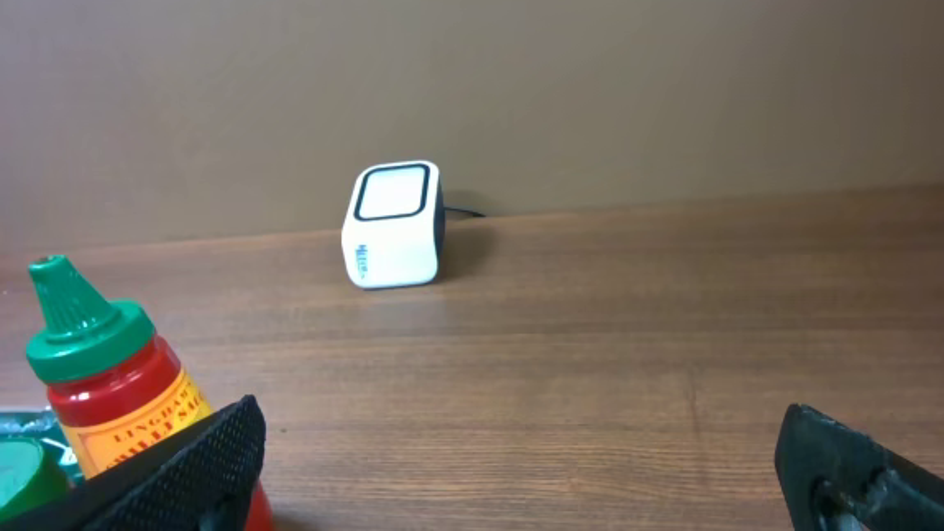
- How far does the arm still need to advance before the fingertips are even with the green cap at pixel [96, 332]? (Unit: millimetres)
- About 96 mm.
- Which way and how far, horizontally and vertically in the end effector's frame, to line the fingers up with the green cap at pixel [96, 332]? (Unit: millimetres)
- The gripper should go 165 mm to the left and 49 mm down.
